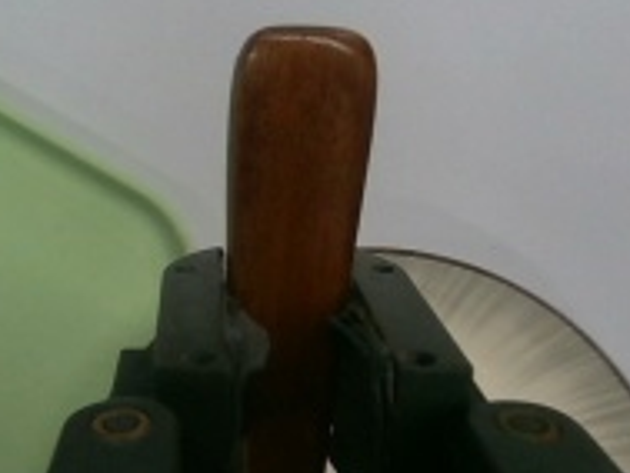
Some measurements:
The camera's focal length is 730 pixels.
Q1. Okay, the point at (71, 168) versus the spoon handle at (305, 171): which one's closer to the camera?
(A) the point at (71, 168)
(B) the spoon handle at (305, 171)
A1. (B) the spoon handle at (305, 171)

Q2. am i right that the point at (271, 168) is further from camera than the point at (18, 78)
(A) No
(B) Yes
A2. (A) No

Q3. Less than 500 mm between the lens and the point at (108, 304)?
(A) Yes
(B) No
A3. (A) Yes

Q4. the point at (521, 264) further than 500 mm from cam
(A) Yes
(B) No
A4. (B) No

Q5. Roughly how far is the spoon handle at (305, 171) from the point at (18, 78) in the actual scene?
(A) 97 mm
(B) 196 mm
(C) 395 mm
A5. (B) 196 mm

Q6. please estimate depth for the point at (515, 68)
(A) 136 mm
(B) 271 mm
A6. (B) 271 mm

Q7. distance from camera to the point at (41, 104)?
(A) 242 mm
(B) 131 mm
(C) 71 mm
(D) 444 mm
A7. (A) 242 mm

